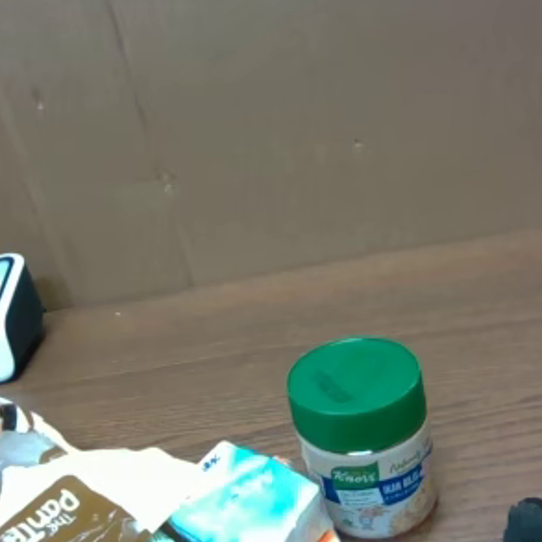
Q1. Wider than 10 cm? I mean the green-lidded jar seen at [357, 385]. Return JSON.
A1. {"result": false}

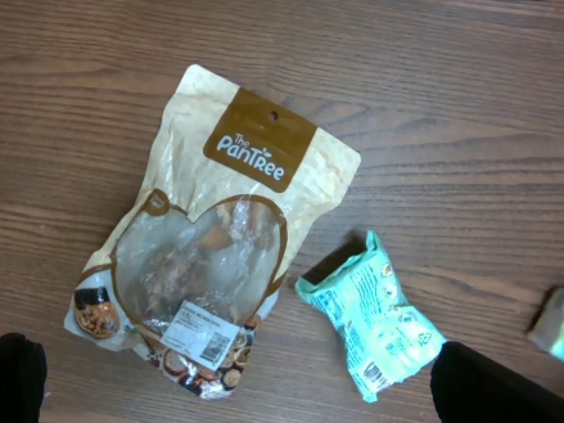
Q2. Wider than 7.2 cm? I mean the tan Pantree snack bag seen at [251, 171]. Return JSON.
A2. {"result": true}

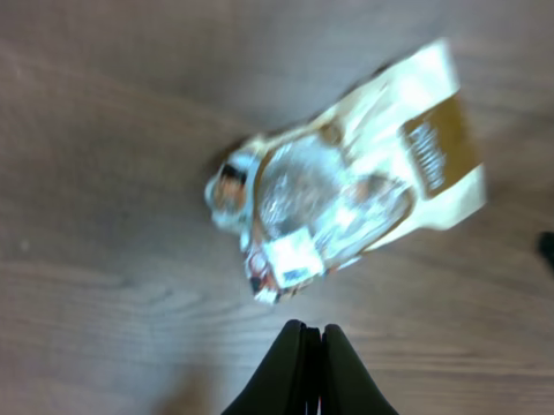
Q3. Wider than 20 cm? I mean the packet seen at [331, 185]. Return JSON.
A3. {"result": false}

